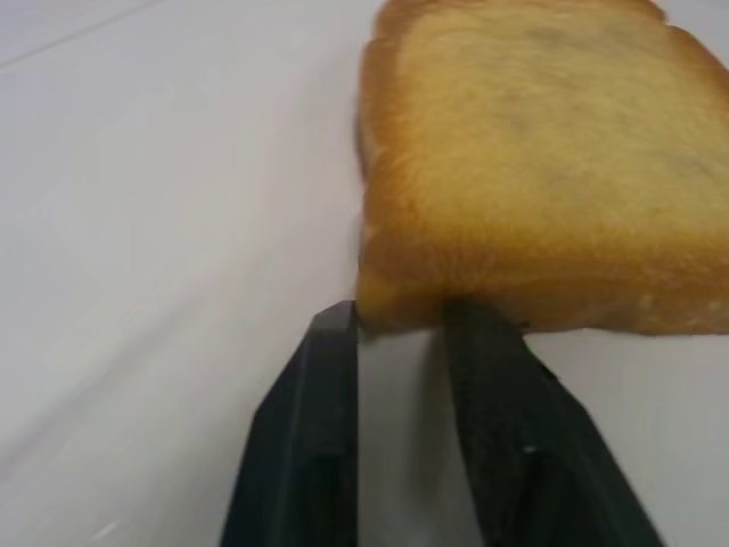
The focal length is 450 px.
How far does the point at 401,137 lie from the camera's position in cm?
10.7

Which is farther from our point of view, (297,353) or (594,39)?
(594,39)

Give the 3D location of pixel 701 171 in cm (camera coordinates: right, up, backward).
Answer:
(7.7, 2.4, -10.2)

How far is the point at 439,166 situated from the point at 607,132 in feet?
0.150

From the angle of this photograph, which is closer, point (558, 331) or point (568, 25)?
point (558, 331)

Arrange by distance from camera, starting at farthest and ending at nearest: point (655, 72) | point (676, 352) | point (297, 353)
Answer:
point (655, 72)
point (676, 352)
point (297, 353)

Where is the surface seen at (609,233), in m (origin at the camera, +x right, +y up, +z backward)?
(0.049, 0.009, -0.090)

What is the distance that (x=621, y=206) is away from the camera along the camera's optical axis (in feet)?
0.308

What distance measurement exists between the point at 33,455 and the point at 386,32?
0.475ft

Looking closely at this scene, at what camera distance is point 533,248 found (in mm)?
87

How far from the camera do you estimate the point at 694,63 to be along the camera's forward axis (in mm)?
130

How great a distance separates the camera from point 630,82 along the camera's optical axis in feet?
0.404

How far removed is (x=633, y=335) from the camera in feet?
0.330

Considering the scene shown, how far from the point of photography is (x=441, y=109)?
0.368 ft

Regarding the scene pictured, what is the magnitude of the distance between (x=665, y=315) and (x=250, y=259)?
9.6 cm

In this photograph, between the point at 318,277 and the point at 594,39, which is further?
the point at 594,39

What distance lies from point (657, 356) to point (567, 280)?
0.102 feet

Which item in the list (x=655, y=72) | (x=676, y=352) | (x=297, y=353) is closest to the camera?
(x=297, y=353)

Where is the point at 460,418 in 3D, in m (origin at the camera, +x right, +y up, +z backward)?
(0.016, -0.023, -0.073)

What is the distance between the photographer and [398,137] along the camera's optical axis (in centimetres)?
10.7

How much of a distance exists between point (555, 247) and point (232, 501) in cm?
7.1

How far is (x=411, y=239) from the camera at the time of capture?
0.089 meters
